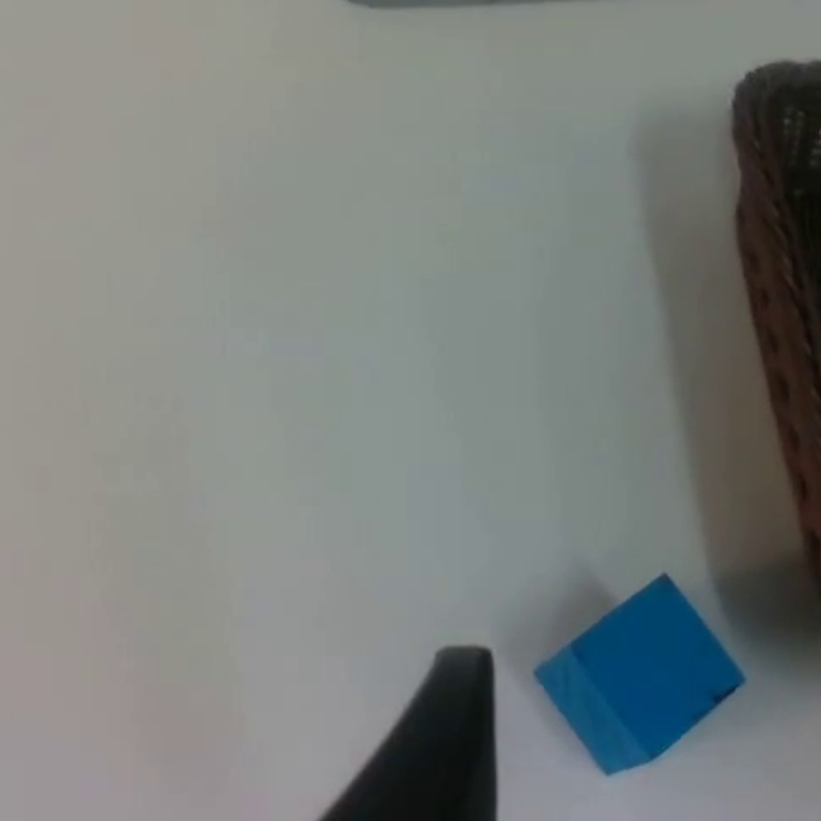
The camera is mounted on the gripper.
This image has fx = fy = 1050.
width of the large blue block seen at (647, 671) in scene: 6.4 centimeters
